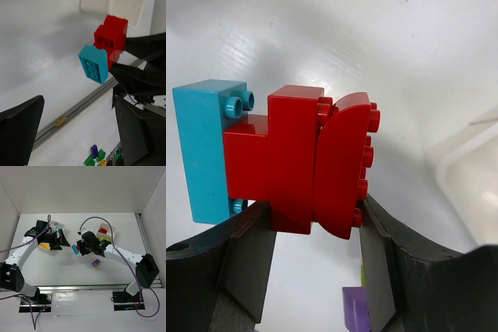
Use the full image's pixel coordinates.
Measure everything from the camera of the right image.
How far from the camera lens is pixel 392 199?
0.896ft

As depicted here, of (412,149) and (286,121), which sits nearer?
(286,121)

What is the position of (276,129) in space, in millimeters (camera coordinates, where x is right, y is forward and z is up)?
(-22, 107, 14)

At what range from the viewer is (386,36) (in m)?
0.256

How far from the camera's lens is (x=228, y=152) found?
0.370 feet

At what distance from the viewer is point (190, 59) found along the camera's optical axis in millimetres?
274

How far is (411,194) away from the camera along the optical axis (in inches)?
10.66

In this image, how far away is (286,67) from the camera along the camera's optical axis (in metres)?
0.267

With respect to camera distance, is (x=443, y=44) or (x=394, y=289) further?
(x=443, y=44)

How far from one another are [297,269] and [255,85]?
0.199 metres

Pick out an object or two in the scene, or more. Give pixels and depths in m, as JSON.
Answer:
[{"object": "cyan brick", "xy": [204, 159], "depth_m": 0.114}]

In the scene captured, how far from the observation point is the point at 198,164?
0.379ft

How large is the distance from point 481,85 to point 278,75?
194 mm

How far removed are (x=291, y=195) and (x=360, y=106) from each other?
4.8 cm

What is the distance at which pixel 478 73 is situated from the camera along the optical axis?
25.2cm

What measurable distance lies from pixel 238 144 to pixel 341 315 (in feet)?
0.835

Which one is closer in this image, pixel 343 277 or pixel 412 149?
pixel 412 149

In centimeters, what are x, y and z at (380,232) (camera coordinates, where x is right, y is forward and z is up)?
(1.6, 9.0, -2.2)
